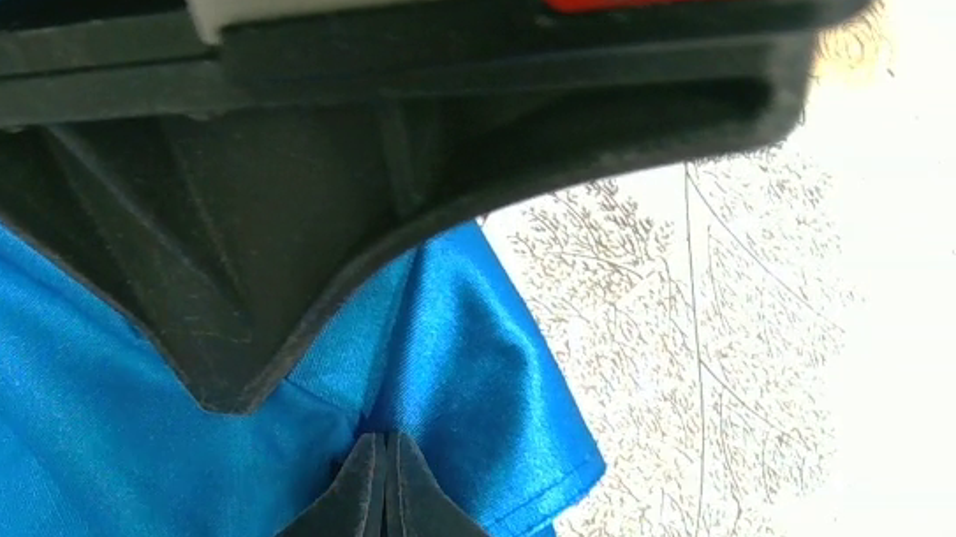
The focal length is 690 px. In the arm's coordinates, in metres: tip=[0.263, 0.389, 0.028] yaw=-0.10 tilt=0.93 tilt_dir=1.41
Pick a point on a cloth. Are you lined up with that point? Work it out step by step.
Cloth: at (11, 428)
Where the gripper would land, going straight down: (384, 447)
Offset right in the picture ≈ -0.083 m
Offset up in the picture ≈ 0.005 m
Picture right, in the arm's axes = (cos(yaw), sin(yaw)) = (cos(-0.10), sin(-0.10)) = (0.995, -0.100)
Picture up, in the arm's axes = (-sin(yaw), cos(yaw)) = (0.100, 0.995)
Move = offset right * picture right + offset up * picture up = -0.083 * (0.995, -0.100) + 0.005 * (0.100, 0.995) = (-0.082, 0.013) m
New position = tip + move = (0.263, 0.389) + (-0.082, 0.013) = (0.181, 0.402) m
Distance to move = sqrt((-0.082)^2 + 0.013^2) = 0.083 m
Lined up (within 0.02 m)? 0.083 >= 0.02, so no
